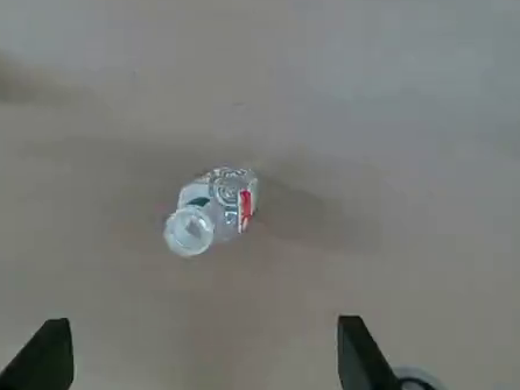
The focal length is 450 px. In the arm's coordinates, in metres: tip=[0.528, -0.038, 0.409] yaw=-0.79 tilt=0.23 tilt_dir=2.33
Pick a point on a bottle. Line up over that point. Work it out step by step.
Bottle: at (217, 205)
Where the gripper would land: (304, 169)
Error right in the image ≈ -0.059 m
Error up in the image ≈ -0.009 m
Image right, in the arm's axes = (cos(yaw), sin(yaw)) = (cos(-0.79), sin(-0.79)) = (0.704, -0.710)
Image up, in the arm's axes = (-sin(yaw), cos(yaw)) = (0.710, 0.704)
Move = error right * image right + error up * image up = -0.059 * (0.704, -0.710) + (-0.009) * (0.710, 0.704) = (-0.048, 0.036) m
Goal = tip + move = (0.528, -0.038) + (-0.048, 0.036) = (0.480, -0.002) m
Length of the move = sqrt((-0.048)^2 + 0.036^2) = 0.060 m
Lined up before the move (within 0.02 m)? 0.060 >= 0.02, so no
